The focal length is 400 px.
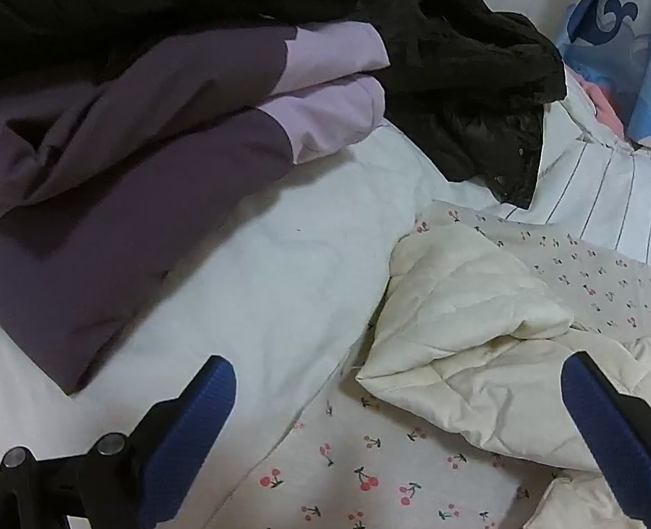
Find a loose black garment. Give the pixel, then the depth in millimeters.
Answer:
(480, 87), 460 millimeters

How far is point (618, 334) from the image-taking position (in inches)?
13.65

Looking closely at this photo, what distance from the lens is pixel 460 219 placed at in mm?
438

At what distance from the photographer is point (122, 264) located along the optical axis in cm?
15.1

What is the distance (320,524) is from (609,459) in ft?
0.623

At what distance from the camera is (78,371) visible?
0.465 feet

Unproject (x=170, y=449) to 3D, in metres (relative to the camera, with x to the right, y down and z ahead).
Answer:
(-0.036, 0.041, 0.078)

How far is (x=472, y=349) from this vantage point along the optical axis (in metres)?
0.273

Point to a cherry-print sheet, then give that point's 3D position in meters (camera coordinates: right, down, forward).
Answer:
(364, 515), at (0.018, 0.155, 0.213)

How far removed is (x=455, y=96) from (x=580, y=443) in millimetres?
449

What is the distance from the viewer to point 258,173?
0.693 feet

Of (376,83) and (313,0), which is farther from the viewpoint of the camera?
(376,83)

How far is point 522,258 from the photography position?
0.426 m

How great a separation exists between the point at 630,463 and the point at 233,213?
0.820 feet

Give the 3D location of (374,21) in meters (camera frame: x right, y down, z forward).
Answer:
(0.050, -0.301, 0.432)

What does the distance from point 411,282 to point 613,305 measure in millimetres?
293

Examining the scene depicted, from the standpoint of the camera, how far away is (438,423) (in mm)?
233

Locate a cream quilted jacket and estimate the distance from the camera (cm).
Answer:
[480,333], 24.4 cm

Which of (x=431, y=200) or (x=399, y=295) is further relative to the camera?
(x=431, y=200)

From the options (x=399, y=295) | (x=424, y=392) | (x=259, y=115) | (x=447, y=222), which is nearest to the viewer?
(x=259, y=115)
